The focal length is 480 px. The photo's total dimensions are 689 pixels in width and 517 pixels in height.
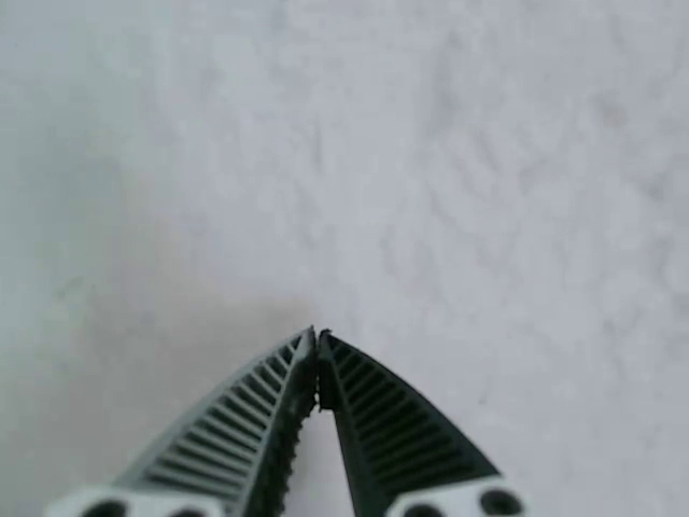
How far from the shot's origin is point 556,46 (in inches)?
5.19

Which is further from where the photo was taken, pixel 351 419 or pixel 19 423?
pixel 19 423

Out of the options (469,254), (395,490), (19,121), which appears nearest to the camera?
(395,490)

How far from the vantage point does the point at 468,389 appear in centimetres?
12.5

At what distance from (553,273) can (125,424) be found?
12.3cm

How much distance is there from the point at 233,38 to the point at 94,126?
5.0 cm

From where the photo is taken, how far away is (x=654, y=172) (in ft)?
0.411

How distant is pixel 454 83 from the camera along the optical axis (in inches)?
5.28

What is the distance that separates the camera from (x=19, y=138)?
15.0 cm

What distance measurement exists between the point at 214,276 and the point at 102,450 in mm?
58

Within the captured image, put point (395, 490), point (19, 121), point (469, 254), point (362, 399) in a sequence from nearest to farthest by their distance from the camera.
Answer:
point (395, 490) < point (362, 399) < point (469, 254) < point (19, 121)

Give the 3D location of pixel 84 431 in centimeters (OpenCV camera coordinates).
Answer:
(-7.4, 4.9, 13.9)

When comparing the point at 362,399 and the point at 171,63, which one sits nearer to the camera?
the point at 362,399

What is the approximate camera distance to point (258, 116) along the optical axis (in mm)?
140

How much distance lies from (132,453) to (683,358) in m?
0.146

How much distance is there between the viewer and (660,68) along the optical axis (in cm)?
12.8

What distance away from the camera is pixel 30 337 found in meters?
0.143

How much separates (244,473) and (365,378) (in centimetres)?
3.4

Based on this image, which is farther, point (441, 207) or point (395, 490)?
point (441, 207)

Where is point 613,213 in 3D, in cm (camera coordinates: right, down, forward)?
(6.9, -1.2, 12.5)

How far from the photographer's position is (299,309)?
133 mm

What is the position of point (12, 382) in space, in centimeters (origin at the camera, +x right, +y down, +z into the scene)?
(-9.7, 3.6, 14.3)

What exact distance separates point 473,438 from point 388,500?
0.051m
